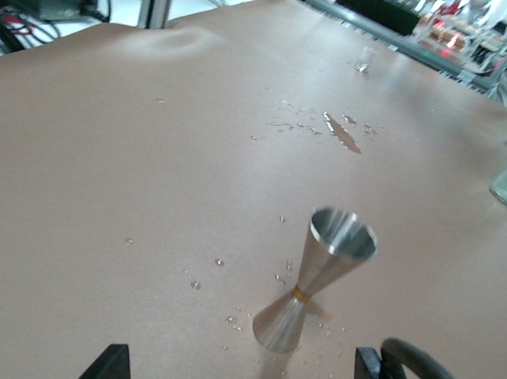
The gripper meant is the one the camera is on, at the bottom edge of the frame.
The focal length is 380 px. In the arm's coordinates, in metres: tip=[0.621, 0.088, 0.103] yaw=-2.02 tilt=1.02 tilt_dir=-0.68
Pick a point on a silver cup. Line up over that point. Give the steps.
Silver cup: pixel (315, 279)
Going straight down, the gripper lands: below the image
Offset right in the image ≈ 0.054 m
Offset up in the image ≈ 0.086 m
Image right, in the arm's axes = (cos(yaw), sin(yaw)) = (cos(-2.02), sin(-2.02)) = (-0.434, -0.901)
Image up, in the arm's axes = (-sin(yaw), cos(yaw)) = (0.901, -0.434)
Move = offset right × image right + offset up × image up = 0.054 × (-0.434, -0.901) + 0.086 × (0.901, -0.434) = (0.054, -0.086) m
New position = tip + move = (0.621, 0.088) + (0.054, -0.086) = (0.675, 0.002) m
Length of the move = √(0.054² + (-0.086)²) = 0.102 m
Lined up already (within 0.02 m)? 0.102 ≥ 0.02, so no
